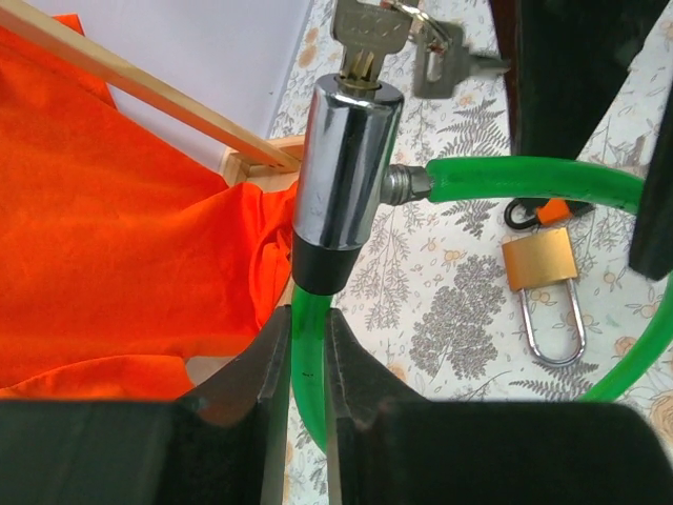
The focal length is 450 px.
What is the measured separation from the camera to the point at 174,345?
0.426m

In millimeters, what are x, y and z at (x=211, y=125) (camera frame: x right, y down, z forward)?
(-157, -160, 564)

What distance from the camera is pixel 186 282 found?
50.5cm

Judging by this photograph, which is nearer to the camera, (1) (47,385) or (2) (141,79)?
(1) (47,385)

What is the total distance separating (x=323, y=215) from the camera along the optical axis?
0.359 ft

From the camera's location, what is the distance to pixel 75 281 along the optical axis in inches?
15.33

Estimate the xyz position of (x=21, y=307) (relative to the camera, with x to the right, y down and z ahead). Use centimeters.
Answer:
(-25.0, 4.4, 34.4)

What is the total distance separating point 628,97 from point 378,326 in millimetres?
319

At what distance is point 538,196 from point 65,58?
508 millimetres

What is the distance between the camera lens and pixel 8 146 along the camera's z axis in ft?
1.408

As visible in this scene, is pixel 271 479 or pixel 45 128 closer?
pixel 271 479

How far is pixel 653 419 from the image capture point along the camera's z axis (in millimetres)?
333

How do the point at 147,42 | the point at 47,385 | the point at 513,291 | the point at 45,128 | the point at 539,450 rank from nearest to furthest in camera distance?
the point at 539,450 → the point at 47,385 → the point at 513,291 → the point at 45,128 → the point at 147,42

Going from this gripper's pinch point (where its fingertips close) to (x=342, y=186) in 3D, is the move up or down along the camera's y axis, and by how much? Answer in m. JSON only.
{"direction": "up", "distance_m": 0.035}

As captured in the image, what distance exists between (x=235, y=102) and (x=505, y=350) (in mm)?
555

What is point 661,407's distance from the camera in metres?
0.331

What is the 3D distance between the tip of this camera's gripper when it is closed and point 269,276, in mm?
411

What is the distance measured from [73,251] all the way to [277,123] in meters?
0.429

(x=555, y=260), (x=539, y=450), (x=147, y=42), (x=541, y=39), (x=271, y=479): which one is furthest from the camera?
(x=147, y=42)

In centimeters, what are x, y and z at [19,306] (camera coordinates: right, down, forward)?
(-25.1, 4.3, 34.3)

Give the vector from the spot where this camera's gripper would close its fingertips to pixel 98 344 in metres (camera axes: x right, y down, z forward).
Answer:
(-0.197, 0.059, 0.230)

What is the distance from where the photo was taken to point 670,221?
0.113 m

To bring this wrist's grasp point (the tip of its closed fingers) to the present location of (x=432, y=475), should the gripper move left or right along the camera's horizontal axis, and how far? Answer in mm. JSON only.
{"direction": "right", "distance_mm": 16}

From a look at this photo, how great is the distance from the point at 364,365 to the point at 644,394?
34.1 cm

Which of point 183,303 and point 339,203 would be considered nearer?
point 339,203

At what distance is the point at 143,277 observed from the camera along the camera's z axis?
45.5 centimetres

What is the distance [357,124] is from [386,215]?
45.2cm
